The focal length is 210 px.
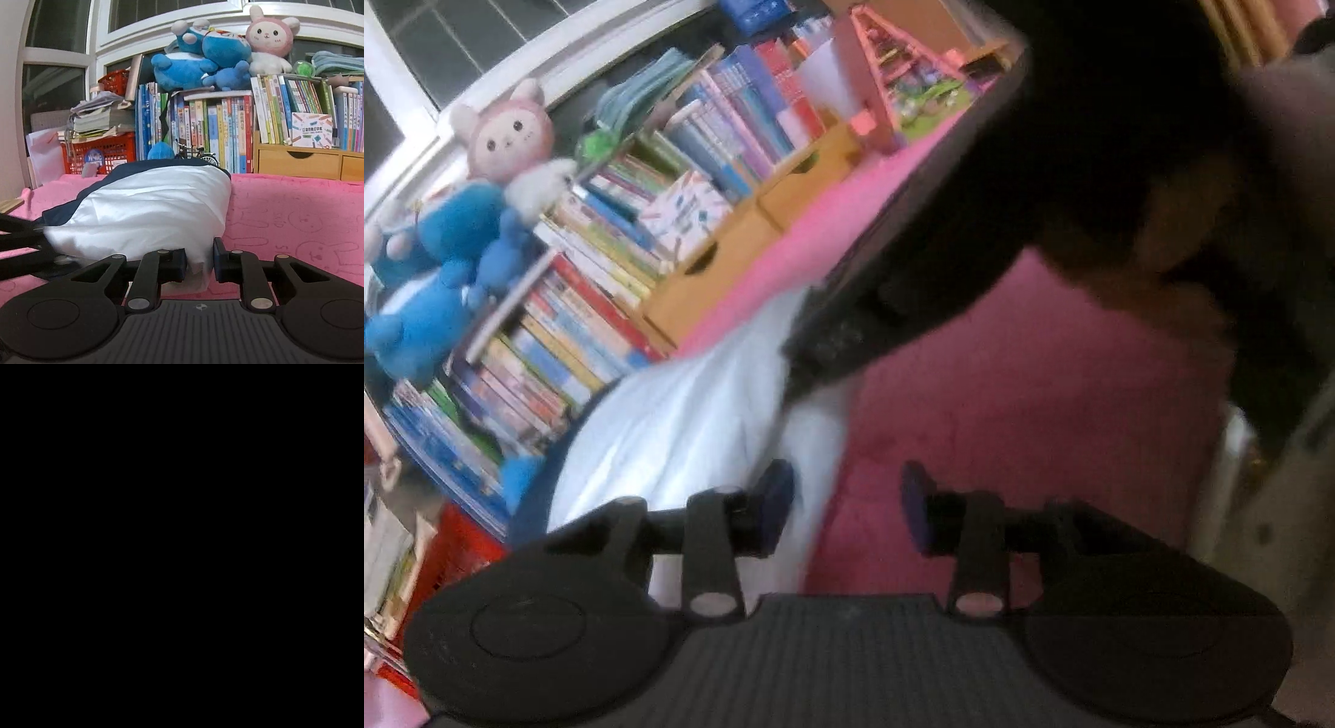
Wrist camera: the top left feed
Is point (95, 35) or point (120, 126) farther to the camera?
point (95, 35)

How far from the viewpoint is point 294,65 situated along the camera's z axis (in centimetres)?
52.7

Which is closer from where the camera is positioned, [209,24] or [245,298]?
[245,298]

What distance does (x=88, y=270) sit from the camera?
0.240ft

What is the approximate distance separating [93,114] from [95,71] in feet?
1.402

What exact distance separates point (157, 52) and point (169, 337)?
0.909 meters

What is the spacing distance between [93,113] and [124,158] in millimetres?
188

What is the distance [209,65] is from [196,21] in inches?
8.42

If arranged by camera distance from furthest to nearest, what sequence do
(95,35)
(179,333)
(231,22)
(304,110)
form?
(95,35) → (231,22) → (304,110) → (179,333)

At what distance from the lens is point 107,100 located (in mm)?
593

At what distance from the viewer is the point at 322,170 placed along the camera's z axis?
460 millimetres

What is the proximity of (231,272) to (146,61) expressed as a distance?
66.2 centimetres

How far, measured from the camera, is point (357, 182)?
0.404 meters

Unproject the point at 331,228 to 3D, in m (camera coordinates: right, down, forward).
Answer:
(0.224, 0.068, 0.254)

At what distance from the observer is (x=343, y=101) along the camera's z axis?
415 mm

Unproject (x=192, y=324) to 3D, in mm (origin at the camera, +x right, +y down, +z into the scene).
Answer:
(2, 38, 47)

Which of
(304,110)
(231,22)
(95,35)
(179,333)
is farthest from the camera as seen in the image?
(95,35)

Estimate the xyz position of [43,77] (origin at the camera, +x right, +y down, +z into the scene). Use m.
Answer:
(-0.575, -0.435, 0.645)

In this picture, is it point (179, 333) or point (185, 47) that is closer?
point (179, 333)

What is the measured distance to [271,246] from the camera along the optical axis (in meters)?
0.238

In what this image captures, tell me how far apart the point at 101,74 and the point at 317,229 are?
1034mm

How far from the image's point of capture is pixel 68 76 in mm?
762

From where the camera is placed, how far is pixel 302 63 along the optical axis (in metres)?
0.507
